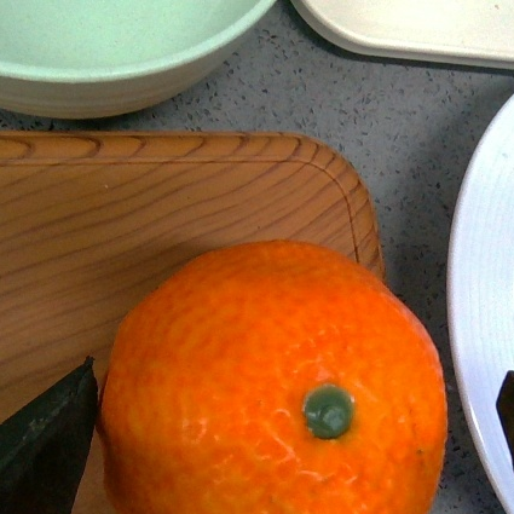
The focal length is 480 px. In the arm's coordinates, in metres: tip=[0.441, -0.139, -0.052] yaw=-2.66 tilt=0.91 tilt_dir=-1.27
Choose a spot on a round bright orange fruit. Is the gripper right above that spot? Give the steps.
Round bright orange fruit: pixel (276, 411)
Going straight down, the gripper lands at: (298, 384)
Gap right in the image ≈ -0.013 m
Gap up in the image ≈ -0.009 m
Image right, in the arm's axes = (cos(yaw), sin(yaw)) = (cos(-2.66), sin(-2.66)) = (-0.886, -0.463)
Image up, in the arm's axes = (-sin(yaw), cos(yaw)) = (0.463, -0.886)
Move = gap right × image right + gap up × image up = -0.013 × (-0.886, -0.463) + (-0.009) × (0.463, -0.886) = (0.007, 0.014) m
Goal = tip + move = (0.441, -0.139) + (0.007, 0.014) = (0.448, -0.125) m
Distance to move = √(0.007² + 0.014²) = 0.016 m
Lined up (within 0.02 m)? 0.016 < 0.02, so yes
